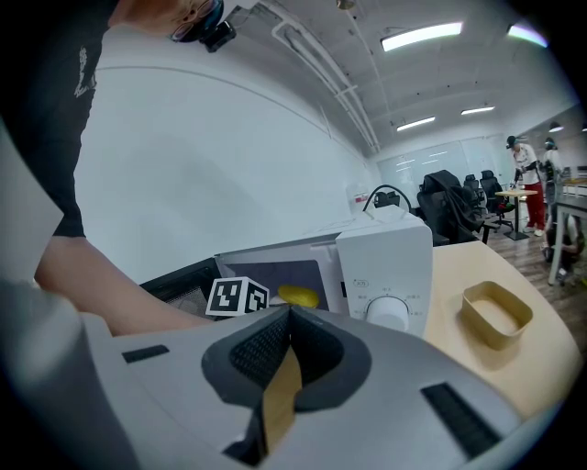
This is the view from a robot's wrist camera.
(1) Quick sanity check: the spot at (209, 292) more than 57 cm out from the camera?
Solution: no
(2) Tell me how far into the scene the spot at (408, 269) sits, measured from the camera.
Solution: 8.8 cm
(3) The spot at (180, 229) is how far from the camera?
Solution: 42.1 cm
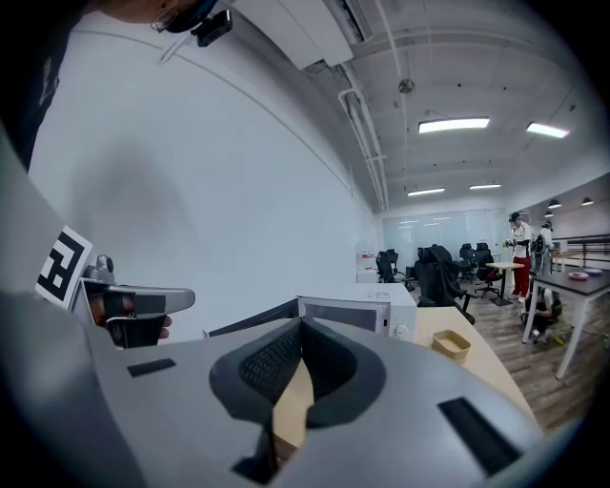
(4) Quick sanity check: the spot at (402, 289) more than 85 cm out from the camera?
Solution: no
(5) Tell me how far into the scene the spot at (382, 277) sits, measured from the camera.
Solution: 219.8 cm
(6) The spot at (311, 294) is how far from the camera?
Solution: 54.9 cm
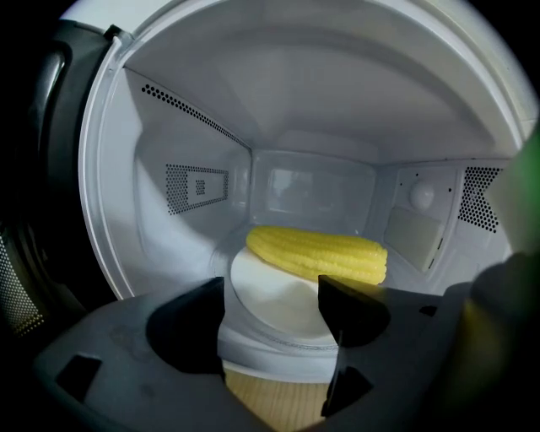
(7) Quick sanity check: the spot at (354, 194) more than 50 cm out from the camera?
Solution: no
(8) Tell me how far into the scene the spot at (376, 137) sits, measured from the camera.
Solution: 12.5 cm
(9) The spot at (214, 151) is how far from the camera?
Solution: 15.5 cm
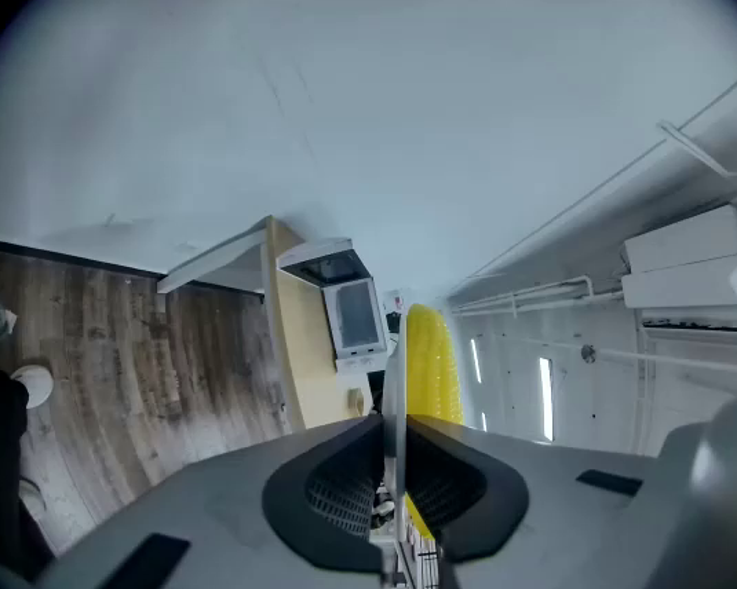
(10) Quick sanity check: the spot at (441, 273) more than 300 cm out from the camera?
Solution: no
(11) Tell me how far into the scene the spot at (467, 251) sits, measured from the camera.
Solution: 139.8 cm
(12) The spot at (214, 260) is how far from the camera?
Solution: 70.0 cm
